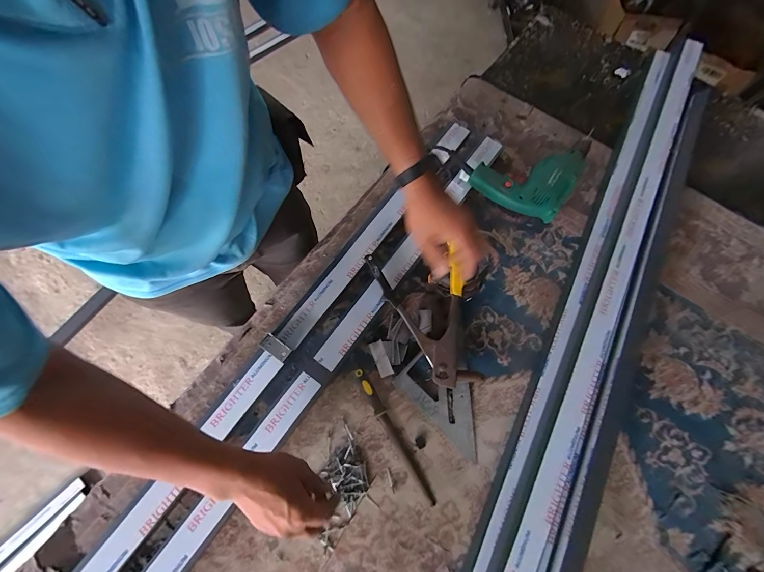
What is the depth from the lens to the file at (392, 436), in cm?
51.2
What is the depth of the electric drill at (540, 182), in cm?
63.5
